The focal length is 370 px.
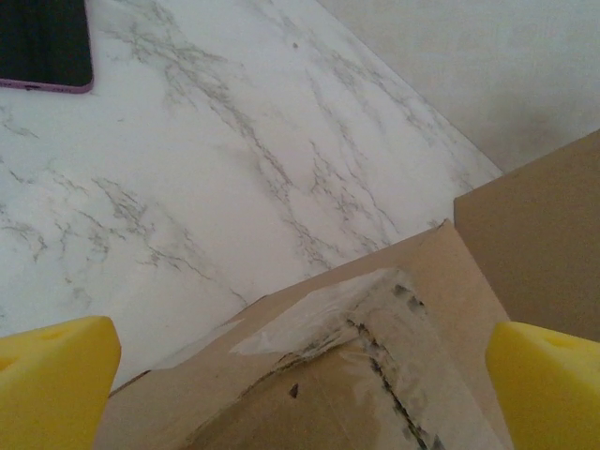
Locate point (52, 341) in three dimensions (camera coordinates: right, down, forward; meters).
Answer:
(-0.052, 0.025, 0.077)

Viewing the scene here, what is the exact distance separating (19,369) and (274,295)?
187 mm

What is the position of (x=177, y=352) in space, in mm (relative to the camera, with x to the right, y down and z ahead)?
(-76, 81, 230)

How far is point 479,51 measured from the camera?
0.397m

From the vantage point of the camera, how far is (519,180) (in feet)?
1.150

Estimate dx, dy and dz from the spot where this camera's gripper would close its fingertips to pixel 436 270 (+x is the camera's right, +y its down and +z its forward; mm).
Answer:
(47, -13, 32)

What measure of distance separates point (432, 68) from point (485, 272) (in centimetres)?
24.5

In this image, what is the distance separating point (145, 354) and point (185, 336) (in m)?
0.025

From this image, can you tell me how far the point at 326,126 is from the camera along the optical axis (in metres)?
0.362

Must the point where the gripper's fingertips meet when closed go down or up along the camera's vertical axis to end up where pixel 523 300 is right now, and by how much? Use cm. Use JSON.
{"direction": "down", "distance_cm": 3.5}

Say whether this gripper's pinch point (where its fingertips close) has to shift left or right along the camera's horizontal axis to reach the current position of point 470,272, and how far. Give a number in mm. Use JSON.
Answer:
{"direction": "right", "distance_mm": 64}

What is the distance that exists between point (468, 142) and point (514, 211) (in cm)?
17.1

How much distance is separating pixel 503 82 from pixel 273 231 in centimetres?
32.6

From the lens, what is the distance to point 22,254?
0.206 meters

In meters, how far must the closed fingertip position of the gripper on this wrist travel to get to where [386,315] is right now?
0.029

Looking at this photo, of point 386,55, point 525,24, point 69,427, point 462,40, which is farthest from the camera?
point 386,55

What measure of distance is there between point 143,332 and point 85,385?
0.495 ft

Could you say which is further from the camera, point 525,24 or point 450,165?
point 450,165

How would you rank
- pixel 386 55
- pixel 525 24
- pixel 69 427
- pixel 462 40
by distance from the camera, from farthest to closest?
pixel 386 55 → pixel 462 40 → pixel 525 24 → pixel 69 427

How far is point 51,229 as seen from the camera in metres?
0.217

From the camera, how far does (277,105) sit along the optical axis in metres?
0.339

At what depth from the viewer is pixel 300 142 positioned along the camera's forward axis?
13.30 inches

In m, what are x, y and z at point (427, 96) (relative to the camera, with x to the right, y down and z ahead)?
(0.164, -0.161, 0.463)

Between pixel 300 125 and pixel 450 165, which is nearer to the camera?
pixel 300 125

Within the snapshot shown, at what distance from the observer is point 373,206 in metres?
0.357

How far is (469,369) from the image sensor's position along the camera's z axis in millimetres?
121

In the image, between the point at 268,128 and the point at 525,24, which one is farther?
the point at 525,24
